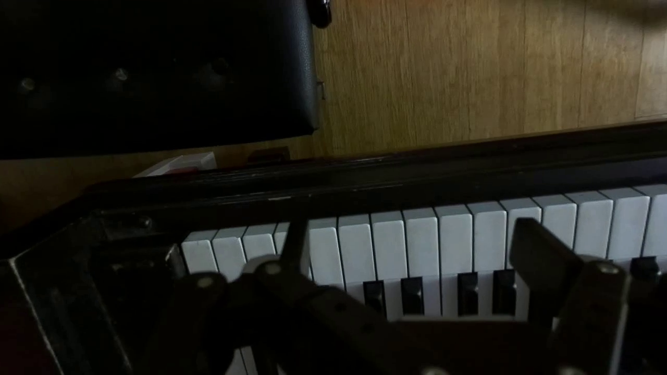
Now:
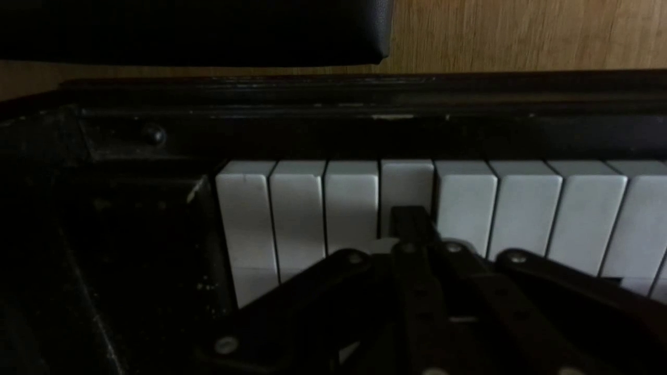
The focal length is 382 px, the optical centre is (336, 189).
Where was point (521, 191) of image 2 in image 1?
[350, 235]
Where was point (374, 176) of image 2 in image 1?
[270, 234]
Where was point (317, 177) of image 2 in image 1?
[238, 238]
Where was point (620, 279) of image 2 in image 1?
[421, 277]
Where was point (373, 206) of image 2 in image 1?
[273, 253]
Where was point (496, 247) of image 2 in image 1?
[347, 270]
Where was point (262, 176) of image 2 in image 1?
[208, 240]
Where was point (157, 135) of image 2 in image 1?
[146, 222]
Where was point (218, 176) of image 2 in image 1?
[182, 243]
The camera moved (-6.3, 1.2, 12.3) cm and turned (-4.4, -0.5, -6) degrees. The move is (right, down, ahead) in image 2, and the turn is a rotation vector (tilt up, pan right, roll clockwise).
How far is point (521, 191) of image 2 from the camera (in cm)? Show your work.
In image 1: (350, 235)
Lens distortion: small
With the camera's turn undone = (350, 235) rotated by (4.4, 0.5, 6) degrees = (350, 207)
Parallax in x = 350 - 521 = -171 px
Pixels from centre = 350 - 336 = 14 px
Depth = (focal length * move right - pixels from centre * move ahead) / parallax = (382 * (-6.3) - 14 * 12.3) / (-171) = (-2406.6 - 172.2) / (-171) = -2578.8 / (-171) = 15.1 cm
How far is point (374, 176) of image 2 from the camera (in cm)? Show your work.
In image 1: (270, 234)
Lens distortion: small
With the camera's turn undone = (270, 234) rotated by (4.4, 0.5, 6) degrees = (271, 198)
Parallax in x = 271 - 374 = -103 px
Pixels from centre = 271 - 336 = -65 px
Depth = (focal length * move right - pixels from centre * move ahead) / parallax = (382 * (-6.3) - (-65) * 12.3) / (-103) = (-2406.6 - (-799.5)) / (-103) = -1607.1 / (-103) = 15.6 cm
